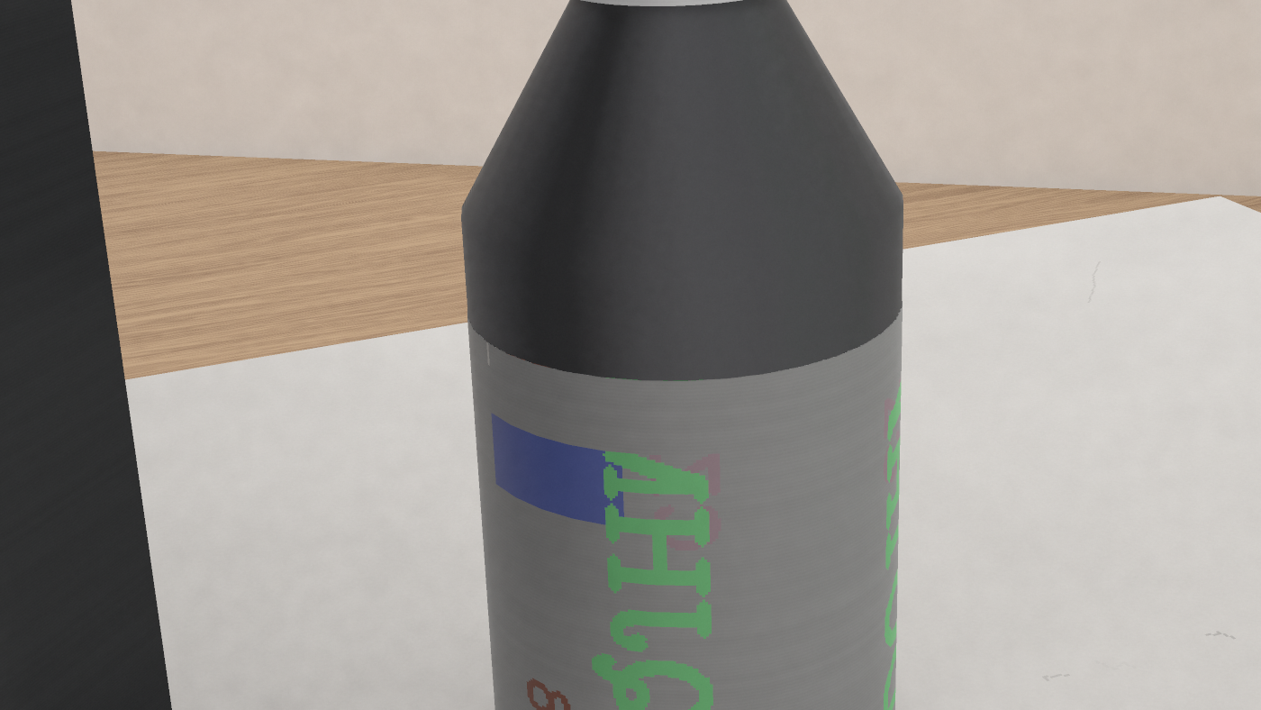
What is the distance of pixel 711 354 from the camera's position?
0.227m

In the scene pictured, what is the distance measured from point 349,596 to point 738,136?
155 millimetres

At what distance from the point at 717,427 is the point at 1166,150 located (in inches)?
104.79

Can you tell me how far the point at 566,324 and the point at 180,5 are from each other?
2981mm

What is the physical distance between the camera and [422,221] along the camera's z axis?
2.783m

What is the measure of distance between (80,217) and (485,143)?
2.831m

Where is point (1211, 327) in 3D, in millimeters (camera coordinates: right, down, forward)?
(138, -7, 459)

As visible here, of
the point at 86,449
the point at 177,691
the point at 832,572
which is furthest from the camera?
the point at 177,691

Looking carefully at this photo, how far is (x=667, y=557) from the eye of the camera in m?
0.236

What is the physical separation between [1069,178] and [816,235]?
2671 mm

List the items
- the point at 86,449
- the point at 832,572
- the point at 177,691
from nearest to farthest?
the point at 86,449, the point at 832,572, the point at 177,691

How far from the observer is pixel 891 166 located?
287.4 cm

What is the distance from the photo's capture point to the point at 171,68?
3.116 m

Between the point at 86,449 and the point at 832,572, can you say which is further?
the point at 832,572

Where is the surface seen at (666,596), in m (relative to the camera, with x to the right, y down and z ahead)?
(0.004, 0.030, 0.239)

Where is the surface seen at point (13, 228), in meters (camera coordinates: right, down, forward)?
(-0.066, -0.014, 0.207)

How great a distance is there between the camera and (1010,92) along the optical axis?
278.9 centimetres

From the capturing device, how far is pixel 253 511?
38.4cm

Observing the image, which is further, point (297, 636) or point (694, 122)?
point (297, 636)

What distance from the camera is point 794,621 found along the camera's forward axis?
24.3 centimetres

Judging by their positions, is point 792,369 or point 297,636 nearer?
point 792,369

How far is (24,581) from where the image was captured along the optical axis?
0.215 m
